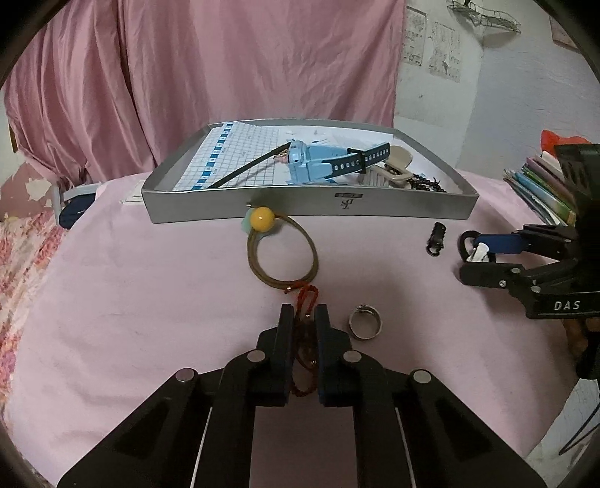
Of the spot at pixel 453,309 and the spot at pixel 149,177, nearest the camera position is the spot at pixel 453,309.
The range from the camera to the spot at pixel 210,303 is 13.1 cm.
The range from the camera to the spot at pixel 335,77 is 57.9 cm.
